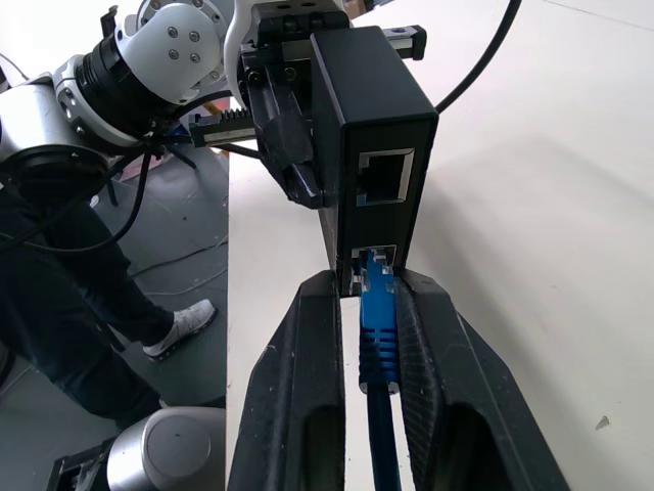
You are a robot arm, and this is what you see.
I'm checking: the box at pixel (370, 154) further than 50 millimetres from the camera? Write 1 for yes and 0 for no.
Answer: 1
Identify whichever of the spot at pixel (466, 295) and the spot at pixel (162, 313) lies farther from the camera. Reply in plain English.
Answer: The spot at pixel (162, 313) is farther.
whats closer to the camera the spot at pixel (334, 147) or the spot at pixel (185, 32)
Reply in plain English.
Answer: Looks like the spot at pixel (334, 147).
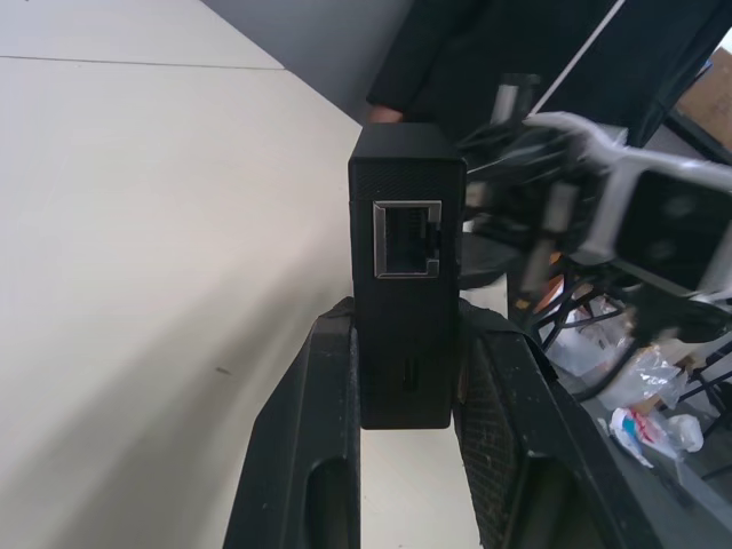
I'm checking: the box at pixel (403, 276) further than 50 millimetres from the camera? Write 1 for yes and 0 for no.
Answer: 1
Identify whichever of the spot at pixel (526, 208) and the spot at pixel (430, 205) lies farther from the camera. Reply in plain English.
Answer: The spot at pixel (526, 208) is farther.
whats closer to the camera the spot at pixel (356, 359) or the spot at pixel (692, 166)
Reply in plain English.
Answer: Looks like the spot at pixel (356, 359).
